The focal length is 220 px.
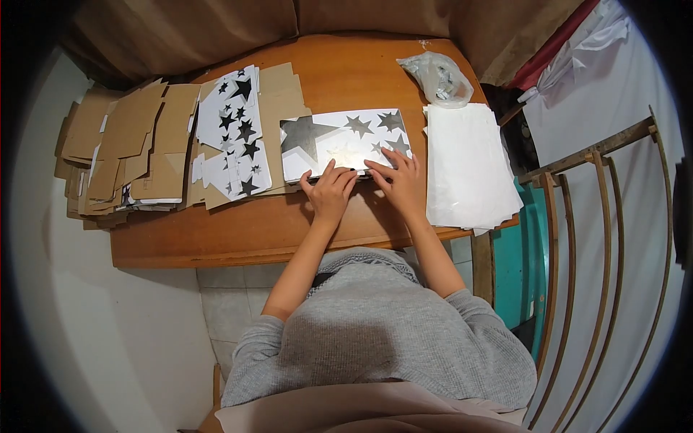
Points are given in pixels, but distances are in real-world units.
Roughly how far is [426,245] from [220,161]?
54.4cm

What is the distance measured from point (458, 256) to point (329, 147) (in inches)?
45.34

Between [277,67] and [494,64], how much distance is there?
87.5cm

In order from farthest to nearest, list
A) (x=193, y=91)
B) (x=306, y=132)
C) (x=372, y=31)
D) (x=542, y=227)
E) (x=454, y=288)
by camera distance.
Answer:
(x=542, y=227)
(x=372, y=31)
(x=193, y=91)
(x=306, y=132)
(x=454, y=288)

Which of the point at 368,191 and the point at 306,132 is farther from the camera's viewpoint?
the point at 368,191

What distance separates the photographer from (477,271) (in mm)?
1072

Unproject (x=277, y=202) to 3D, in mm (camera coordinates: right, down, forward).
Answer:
(-188, -30, 540)

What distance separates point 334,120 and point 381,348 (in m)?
0.440

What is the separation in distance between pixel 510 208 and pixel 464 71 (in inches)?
20.69

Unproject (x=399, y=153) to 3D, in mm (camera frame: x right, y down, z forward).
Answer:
(103, -129, 458)

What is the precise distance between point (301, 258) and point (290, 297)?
0.075m

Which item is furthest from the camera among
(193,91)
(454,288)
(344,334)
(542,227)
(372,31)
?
(542,227)

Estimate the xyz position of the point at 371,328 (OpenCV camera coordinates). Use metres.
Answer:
(0.022, 0.124, 0.217)

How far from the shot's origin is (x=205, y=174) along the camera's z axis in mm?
508

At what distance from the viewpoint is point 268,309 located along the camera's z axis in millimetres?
352

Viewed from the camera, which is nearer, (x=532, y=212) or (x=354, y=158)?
(x=354, y=158)

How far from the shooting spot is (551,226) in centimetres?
51.0

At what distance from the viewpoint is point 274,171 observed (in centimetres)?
52.5

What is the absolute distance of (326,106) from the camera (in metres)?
0.576

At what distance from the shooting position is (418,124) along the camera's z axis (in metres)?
0.579

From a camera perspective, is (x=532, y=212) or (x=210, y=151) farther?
(x=532, y=212)

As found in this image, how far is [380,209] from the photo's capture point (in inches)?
22.07

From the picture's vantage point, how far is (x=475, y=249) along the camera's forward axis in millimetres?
1069
